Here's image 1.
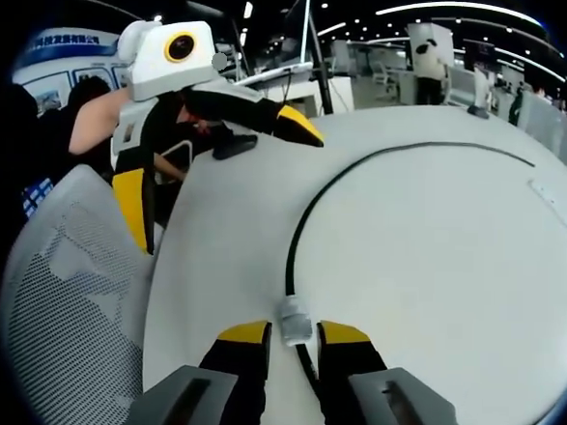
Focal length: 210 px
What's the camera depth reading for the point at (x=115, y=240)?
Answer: 19.2 cm or so.
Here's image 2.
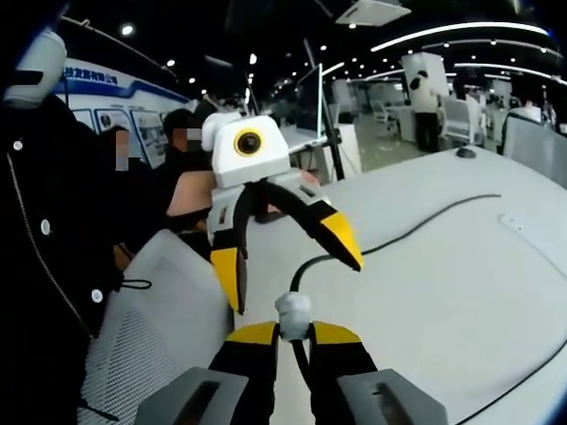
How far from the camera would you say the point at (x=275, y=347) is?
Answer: 7.9 cm.
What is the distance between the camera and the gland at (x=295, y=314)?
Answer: That's 10.4 cm.
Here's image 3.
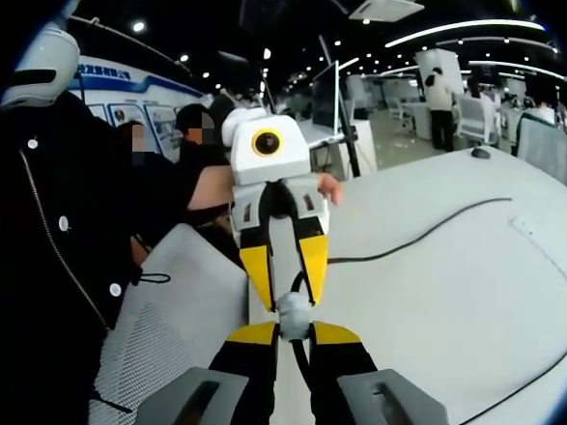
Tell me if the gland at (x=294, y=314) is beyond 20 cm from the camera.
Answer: No
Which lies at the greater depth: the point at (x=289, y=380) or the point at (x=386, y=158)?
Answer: I think the point at (x=386, y=158).
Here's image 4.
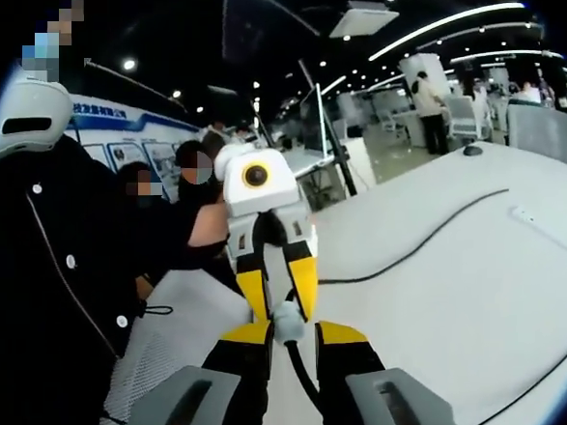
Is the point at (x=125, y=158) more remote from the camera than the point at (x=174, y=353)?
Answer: Yes
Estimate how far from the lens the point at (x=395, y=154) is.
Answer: Approximately 333.4 cm.
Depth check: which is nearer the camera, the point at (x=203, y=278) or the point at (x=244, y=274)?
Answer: The point at (x=244, y=274) is nearer the lens.
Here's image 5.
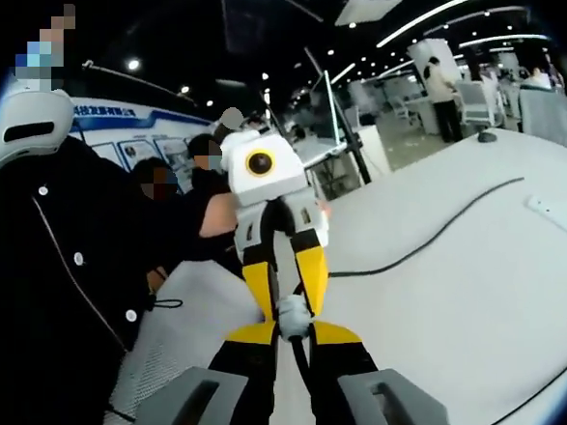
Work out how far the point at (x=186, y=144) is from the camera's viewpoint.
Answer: About 291.7 cm.
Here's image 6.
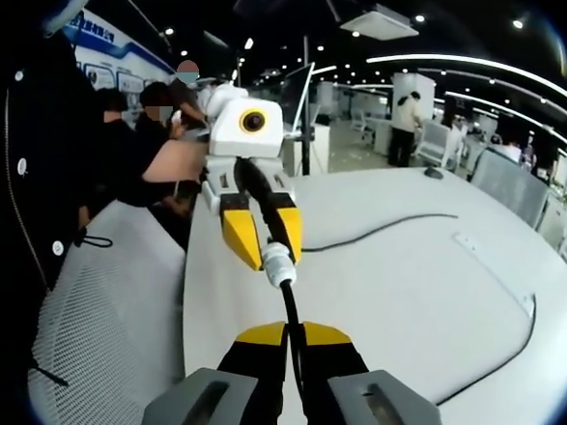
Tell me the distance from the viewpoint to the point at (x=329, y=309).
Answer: About 25.3 cm.
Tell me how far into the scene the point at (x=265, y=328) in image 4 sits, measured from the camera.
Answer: About 9.3 cm.
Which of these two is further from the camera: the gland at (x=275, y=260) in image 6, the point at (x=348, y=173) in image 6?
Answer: That would be the point at (x=348, y=173) in image 6.
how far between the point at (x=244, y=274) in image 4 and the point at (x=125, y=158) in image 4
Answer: Just about 248.0 cm.
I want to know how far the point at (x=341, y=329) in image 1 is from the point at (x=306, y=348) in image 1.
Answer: About 3.8 cm, straight-line.
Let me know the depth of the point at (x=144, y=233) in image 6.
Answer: The depth is 29.4 cm.
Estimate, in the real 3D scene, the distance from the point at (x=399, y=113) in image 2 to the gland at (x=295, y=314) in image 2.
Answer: Roughly 437.0 cm.
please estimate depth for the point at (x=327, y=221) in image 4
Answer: It's roughly 57.5 cm from the lens.
